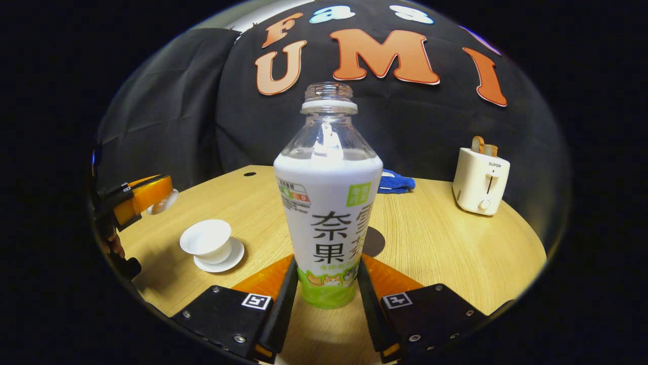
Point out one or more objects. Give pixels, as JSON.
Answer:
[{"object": "open white teacup", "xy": [206, 236]}, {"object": "uncapped water bottle", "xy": [329, 203]}, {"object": "white toaster", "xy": [480, 179]}, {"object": "lid", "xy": [164, 202]}]

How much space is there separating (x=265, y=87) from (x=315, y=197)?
26.90 inches

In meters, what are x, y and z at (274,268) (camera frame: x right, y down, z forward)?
(-0.042, 0.076, 0.112)

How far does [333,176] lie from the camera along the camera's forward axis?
0.226 feet

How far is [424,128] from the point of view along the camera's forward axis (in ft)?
1.304

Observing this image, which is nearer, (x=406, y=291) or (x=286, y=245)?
(x=406, y=291)

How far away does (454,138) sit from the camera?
36.3cm

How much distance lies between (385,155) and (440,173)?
21.1cm

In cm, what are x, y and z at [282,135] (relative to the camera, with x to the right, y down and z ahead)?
(-16.7, -22.7, 59.0)

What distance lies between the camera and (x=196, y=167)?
64.8 cm

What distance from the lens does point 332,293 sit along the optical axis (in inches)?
4.37

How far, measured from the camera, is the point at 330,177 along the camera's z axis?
0.069 metres

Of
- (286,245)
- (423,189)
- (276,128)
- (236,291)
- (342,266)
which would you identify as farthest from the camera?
(276,128)

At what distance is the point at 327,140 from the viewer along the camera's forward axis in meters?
0.077

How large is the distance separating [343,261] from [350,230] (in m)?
0.031

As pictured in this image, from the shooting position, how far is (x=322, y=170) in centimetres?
6.9

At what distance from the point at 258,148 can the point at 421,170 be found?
2.110ft

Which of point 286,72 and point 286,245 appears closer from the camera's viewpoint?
point 286,245
